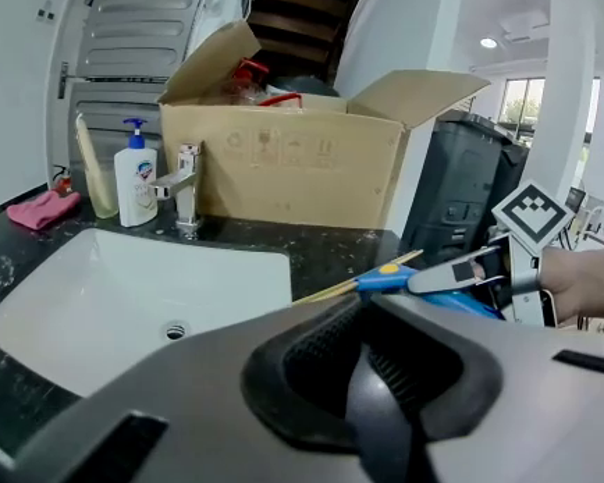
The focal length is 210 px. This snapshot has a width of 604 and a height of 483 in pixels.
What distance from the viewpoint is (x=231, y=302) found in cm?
29.6

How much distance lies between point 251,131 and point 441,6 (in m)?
0.83

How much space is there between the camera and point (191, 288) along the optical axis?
30.7 centimetres

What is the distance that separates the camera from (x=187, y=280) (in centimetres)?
32.0

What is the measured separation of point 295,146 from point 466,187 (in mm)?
920

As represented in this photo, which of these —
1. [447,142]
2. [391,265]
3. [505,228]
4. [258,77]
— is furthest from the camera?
[447,142]

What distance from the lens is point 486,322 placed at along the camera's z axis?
0.195ft

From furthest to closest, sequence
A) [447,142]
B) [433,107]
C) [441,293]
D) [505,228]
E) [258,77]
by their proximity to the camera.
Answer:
[447,142] > [258,77] > [433,107] > [441,293] > [505,228]

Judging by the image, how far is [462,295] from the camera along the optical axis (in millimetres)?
193

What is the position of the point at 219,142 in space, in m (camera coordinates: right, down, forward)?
(-0.175, -0.189, 0.396)

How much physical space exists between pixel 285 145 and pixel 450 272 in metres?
0.36

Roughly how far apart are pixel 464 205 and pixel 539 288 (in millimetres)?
973

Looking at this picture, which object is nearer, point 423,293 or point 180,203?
point 423,293

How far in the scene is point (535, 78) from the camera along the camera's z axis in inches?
99.30

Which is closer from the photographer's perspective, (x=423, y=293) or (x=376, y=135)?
(x=423, y=293)

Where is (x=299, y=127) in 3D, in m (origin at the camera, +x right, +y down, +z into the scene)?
(-0.012, -0.215, 0.367)

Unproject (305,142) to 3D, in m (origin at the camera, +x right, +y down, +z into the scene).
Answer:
(0.000, -0.192, 0.386)

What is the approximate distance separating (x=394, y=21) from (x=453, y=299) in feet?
4.31

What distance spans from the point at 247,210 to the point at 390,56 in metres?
1.01

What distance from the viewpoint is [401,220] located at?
0.78 m

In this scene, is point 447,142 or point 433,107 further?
point 447,142

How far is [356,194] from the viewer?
1.518 feet

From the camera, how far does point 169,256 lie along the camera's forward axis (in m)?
0.36
